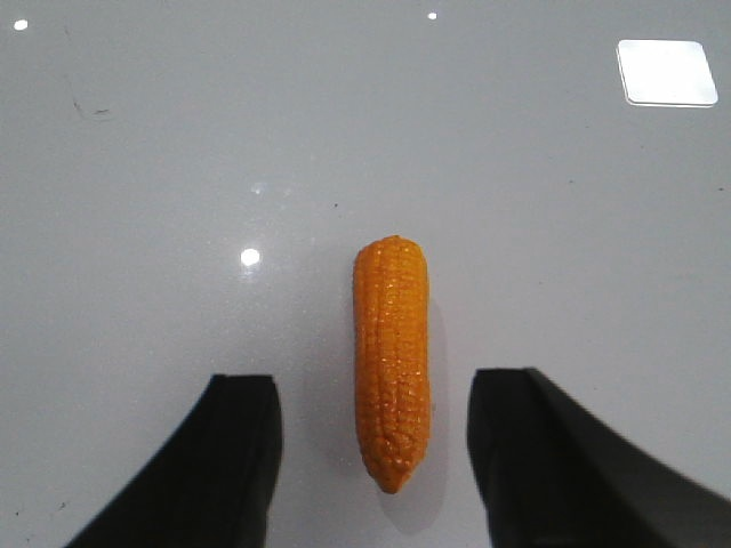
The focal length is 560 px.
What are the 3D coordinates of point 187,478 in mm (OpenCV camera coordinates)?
(-25, 31, 82)

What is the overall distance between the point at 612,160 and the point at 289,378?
0.883 ft

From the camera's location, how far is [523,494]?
0.273 feet

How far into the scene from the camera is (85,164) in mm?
408

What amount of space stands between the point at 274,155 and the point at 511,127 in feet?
0.575

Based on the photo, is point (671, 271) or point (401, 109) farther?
point (401, 109)

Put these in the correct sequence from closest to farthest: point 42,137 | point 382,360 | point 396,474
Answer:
point 396,474, point 382,360, point 42,137

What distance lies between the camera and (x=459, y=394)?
0.320 metres

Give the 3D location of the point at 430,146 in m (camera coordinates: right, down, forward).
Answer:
(0.050, -0.083, 0.410)

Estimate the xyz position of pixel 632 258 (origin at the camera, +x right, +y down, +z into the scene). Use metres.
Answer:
(0.172, -0.001, 0.360)

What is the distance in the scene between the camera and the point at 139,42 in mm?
473

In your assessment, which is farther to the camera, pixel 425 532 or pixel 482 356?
pixel 482 356

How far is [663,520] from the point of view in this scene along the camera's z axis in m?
0.067

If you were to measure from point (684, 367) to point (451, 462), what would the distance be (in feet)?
0.480

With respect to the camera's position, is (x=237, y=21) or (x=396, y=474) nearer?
(x=396, y=474)

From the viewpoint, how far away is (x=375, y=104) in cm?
43.2

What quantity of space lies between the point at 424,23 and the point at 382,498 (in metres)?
0.374

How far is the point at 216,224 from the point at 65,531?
0.636ft

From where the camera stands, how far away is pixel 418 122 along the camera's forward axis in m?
0.421

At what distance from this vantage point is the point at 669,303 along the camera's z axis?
1.129ft

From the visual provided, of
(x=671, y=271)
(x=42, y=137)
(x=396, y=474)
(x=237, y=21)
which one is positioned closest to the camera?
(x=396, y=474)

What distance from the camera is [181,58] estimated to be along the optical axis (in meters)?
0.462

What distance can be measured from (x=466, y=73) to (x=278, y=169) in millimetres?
170
